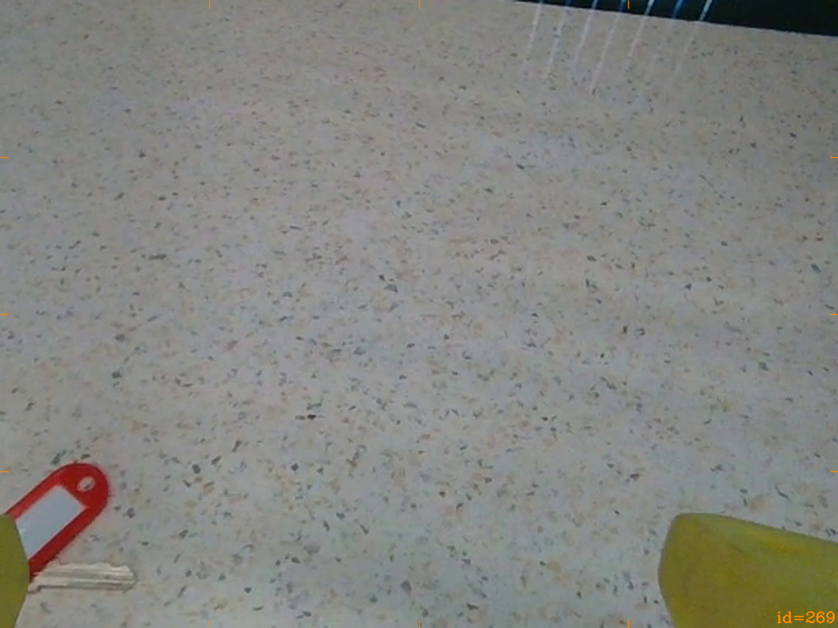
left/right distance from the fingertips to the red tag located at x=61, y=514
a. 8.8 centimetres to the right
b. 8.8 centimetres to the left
b
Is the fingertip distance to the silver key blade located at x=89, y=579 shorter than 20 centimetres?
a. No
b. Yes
b
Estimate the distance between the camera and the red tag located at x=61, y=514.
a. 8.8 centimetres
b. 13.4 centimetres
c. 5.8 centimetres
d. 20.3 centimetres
d
